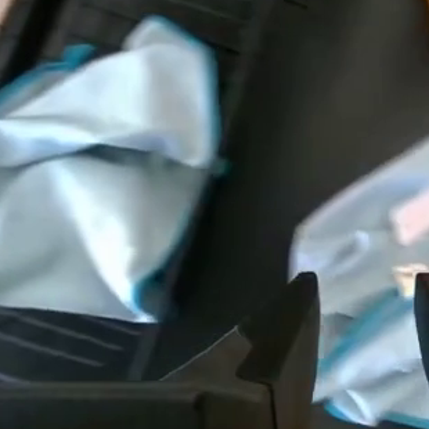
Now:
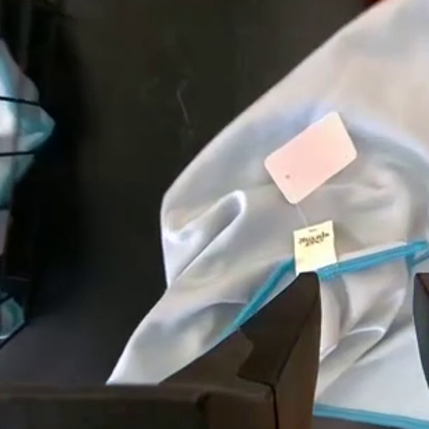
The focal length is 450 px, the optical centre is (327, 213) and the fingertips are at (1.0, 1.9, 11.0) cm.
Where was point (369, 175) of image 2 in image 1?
out of view
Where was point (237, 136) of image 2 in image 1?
[367, 192]
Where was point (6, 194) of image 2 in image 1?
[192, 210]
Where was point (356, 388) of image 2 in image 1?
[425, 399]
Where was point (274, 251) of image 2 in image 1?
[382, 279]
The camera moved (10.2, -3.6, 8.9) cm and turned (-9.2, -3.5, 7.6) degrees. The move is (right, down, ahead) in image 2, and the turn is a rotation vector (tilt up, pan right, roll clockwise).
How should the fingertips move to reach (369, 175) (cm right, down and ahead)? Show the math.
Same point in image 1: out of view, so can't triangulate
Estimated depth ≈ 27.4 cm
Right of the camera = (x − centre x) × depth ÷ focal length = (369 − 327) × 27.4 ÷ 450 = 2.6 cm
Down from the camera = (y − centre y) × depth ÷ focal length = (175 − 213) × 27.4 ÷ 450 = -2.3 cm
Offset = (right, down, depth) − fingertips = (2.6, -2.3, 27.4) − (1.0, 1.9, 11.0) = (1.6, -4.2, 16.4) cm
Between the fingers? no
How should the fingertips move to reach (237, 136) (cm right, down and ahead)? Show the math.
Same point in image 1: (367, 192)
Lens distortion: small
Corrected for the turn = (367, 192) rotated by (9.2, 3.5, -7.6) degrees = (388, 111)
Disparity in x = 388 − 237 = 151 px
Pixels from centre = 388 − 327 = 61 px
Depth = (focal length × move right − pixels from centre × move ahead) ÷ disparity = (450 × 10.2 − 61 × 8.9) ÷ 151 = (4590 − 542.9) ÷ 151 = 4047.1 ÷ 151 = 26.8 cm
Right of the camera = (x − centre x) × depth ÷ focal length = (237 − 327) × 26.8 ÷ 450 = -5.4 cm
Down from the camera = (y − centre y) × depth ÷ focal length = (136 − 213) × 26.8 ÷ 450 = -4.6 cm
Offset = (right, down, depth) − fingertips = (-5.4, -4.6, 26.8) − (1.0, 1.9, 11.0) = (-6.4, -6.5, 15.8) cm
Between the fingers? no
